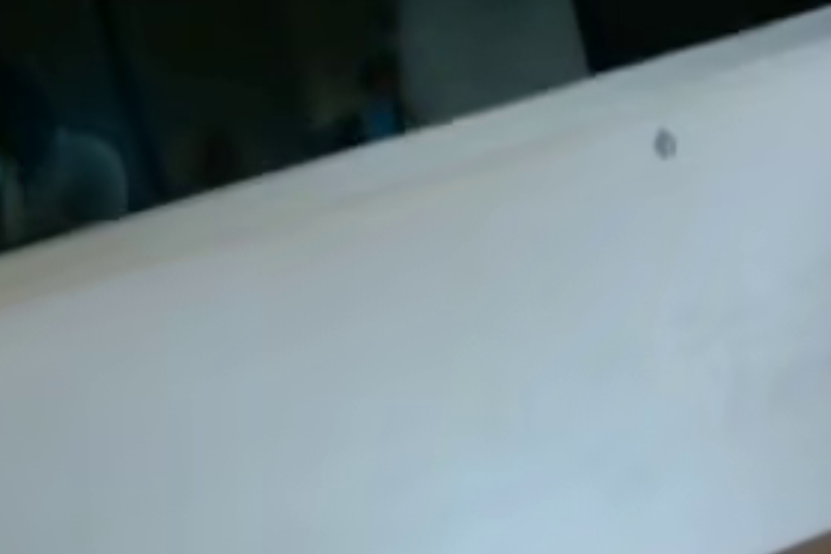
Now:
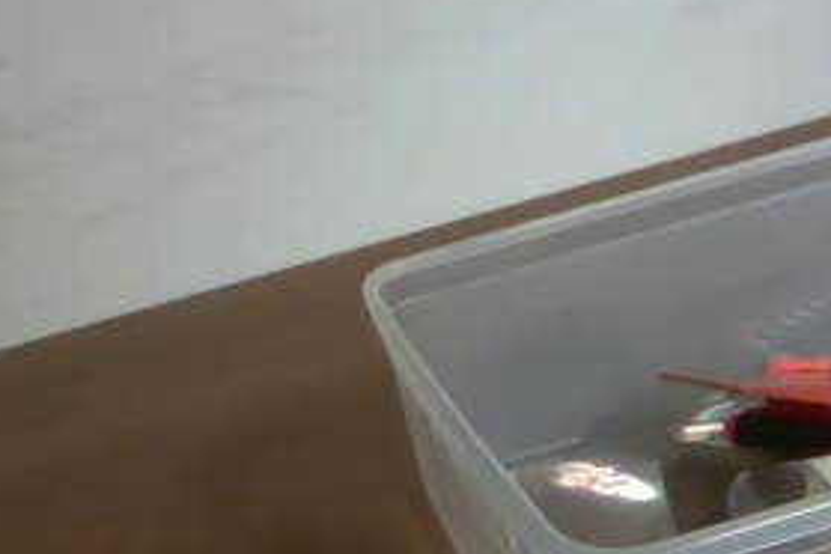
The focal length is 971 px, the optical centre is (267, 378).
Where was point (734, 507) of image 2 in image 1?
out of view
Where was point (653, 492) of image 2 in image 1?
out of view
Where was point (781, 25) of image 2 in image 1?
[713, 486]
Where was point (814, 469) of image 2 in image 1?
out of view
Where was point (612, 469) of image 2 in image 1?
out of view
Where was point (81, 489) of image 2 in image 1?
out of view
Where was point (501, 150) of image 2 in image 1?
out of view
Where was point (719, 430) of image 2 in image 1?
out of view
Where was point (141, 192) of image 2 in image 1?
out of view
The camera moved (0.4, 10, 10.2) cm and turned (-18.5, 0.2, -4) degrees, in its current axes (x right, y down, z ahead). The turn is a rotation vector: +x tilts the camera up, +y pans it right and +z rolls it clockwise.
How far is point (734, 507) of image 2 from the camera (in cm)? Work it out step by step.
Same point in image 1: out of view, so can't triangulate
Depth by eye ≈ 35.3 cm
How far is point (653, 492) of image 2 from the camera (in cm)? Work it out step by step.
Same point in image 1: out of view, so can't triangulate
Depth by eye ≈ 37.2 cm
